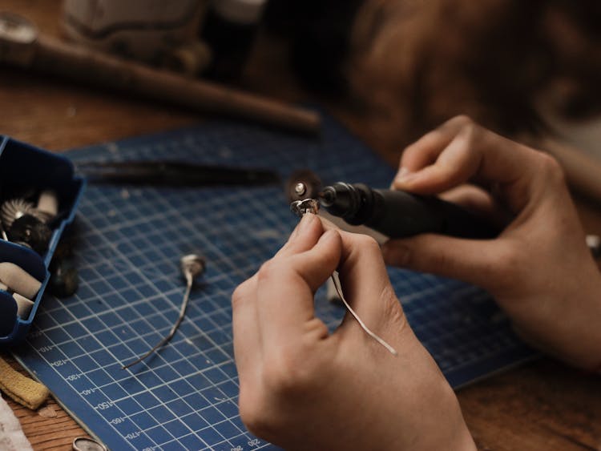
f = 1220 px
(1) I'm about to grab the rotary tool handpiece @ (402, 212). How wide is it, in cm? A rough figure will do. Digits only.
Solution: 2
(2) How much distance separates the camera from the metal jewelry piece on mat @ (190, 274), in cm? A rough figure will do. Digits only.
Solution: 65
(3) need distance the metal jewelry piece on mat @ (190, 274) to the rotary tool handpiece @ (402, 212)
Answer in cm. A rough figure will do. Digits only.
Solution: 12
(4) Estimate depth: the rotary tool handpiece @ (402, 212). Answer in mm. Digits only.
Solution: 620
